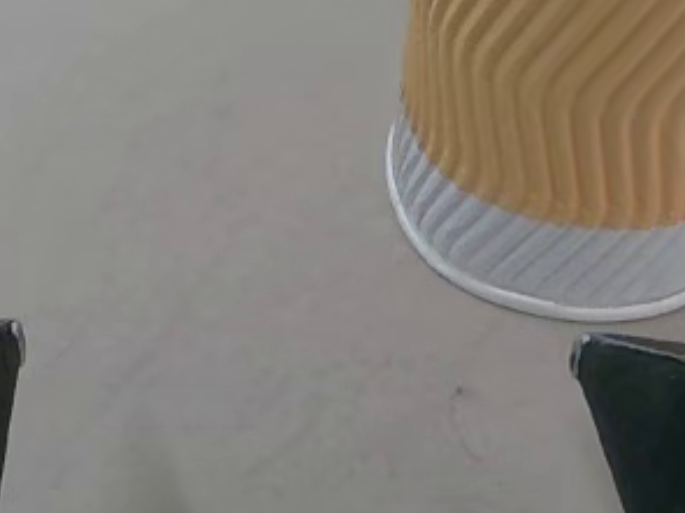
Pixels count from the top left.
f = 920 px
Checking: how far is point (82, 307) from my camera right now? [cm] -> ~16 centimeters.
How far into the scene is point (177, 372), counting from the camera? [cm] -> ~15 centimeters.
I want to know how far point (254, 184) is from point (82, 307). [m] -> ~0.04 meters.
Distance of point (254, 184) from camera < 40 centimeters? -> Yes.
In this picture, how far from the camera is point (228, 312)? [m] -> ~0.16 meters.
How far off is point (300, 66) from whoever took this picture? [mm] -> ~201 millimeters.
